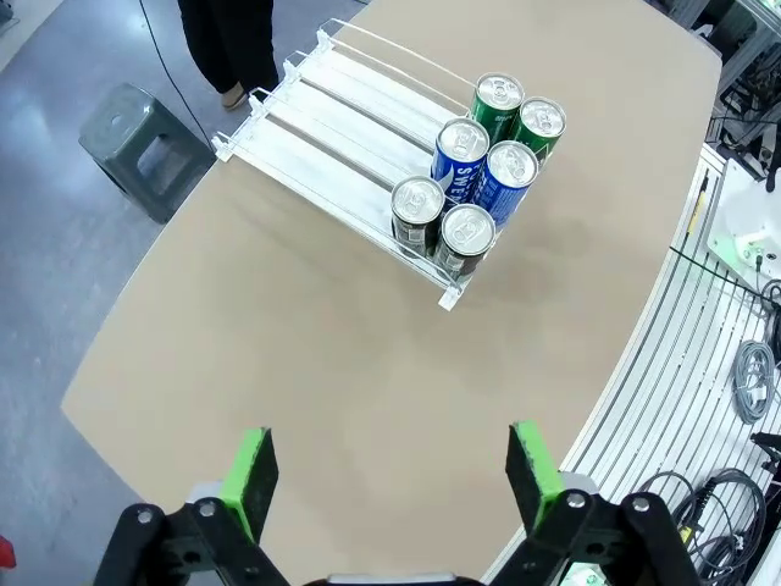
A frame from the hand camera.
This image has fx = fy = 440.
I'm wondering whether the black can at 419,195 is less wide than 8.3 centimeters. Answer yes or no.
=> Yes
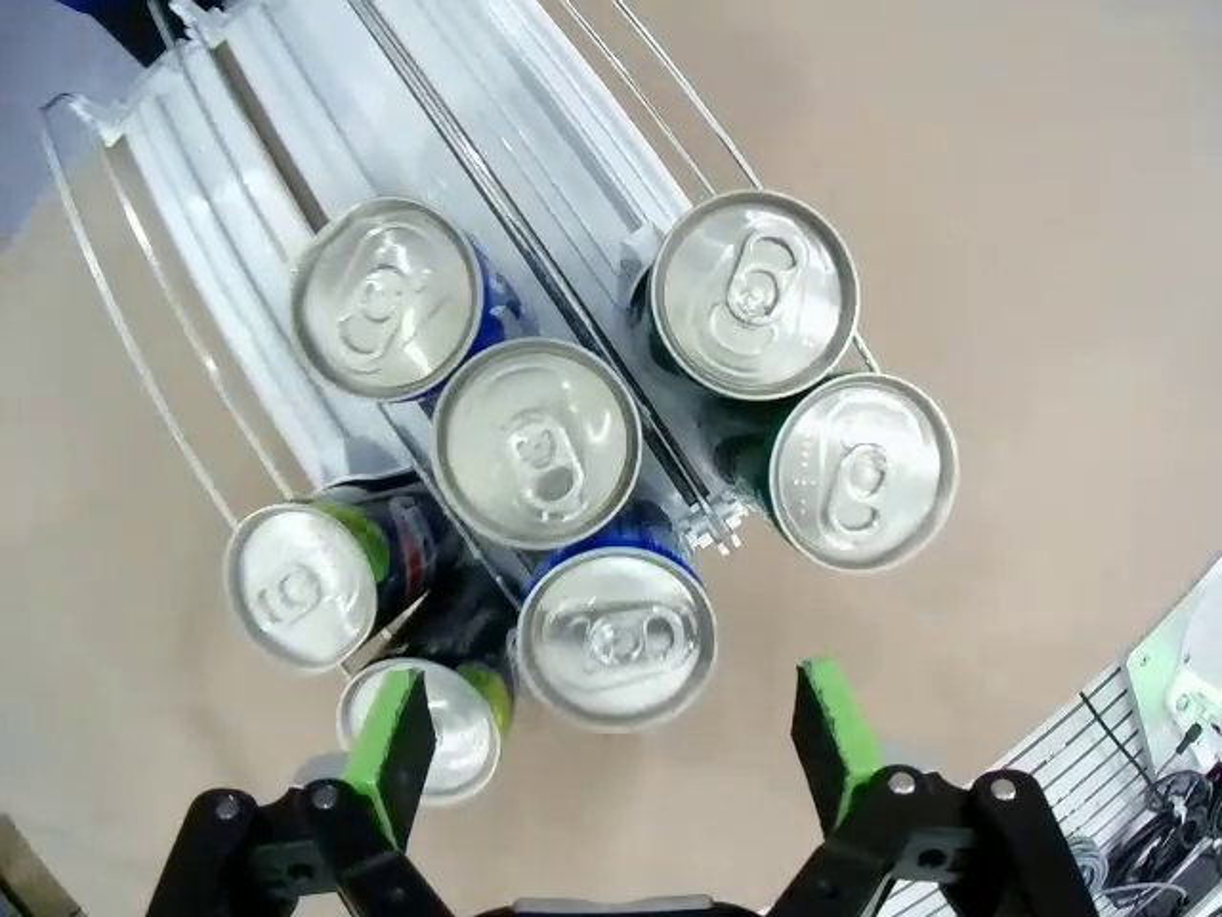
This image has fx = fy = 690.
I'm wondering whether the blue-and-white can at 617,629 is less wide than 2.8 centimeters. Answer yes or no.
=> No
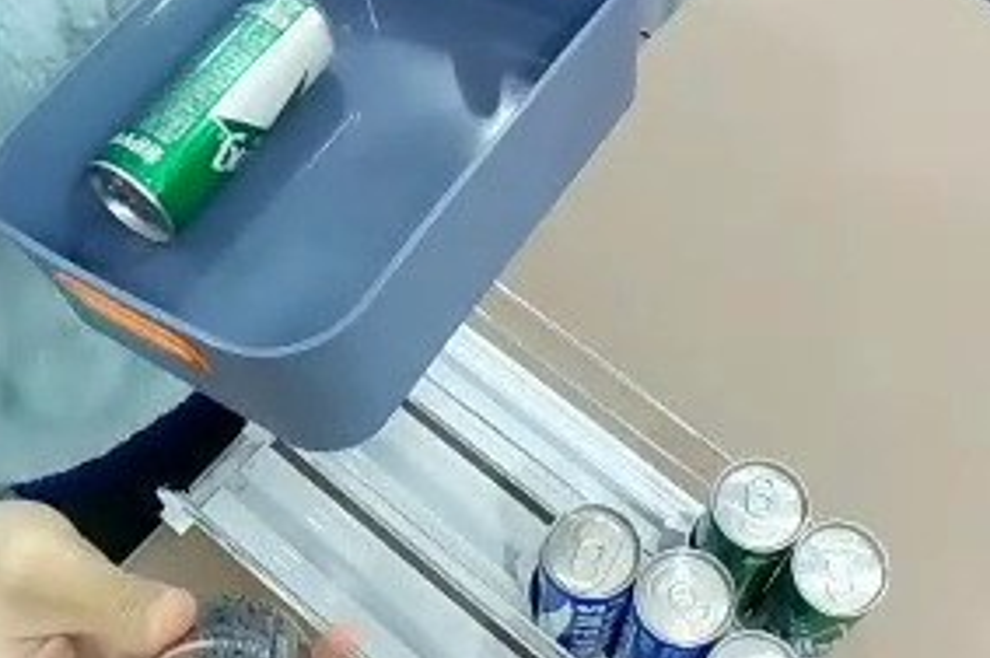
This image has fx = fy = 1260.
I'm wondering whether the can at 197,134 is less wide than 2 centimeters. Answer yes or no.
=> No
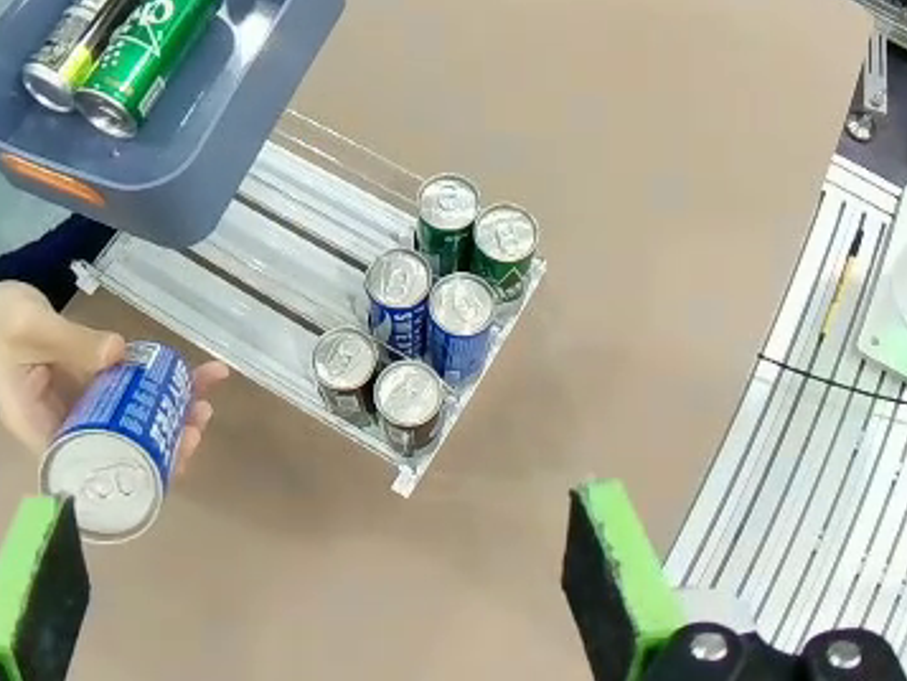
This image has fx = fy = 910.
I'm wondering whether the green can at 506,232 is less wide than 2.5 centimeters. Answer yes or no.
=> No
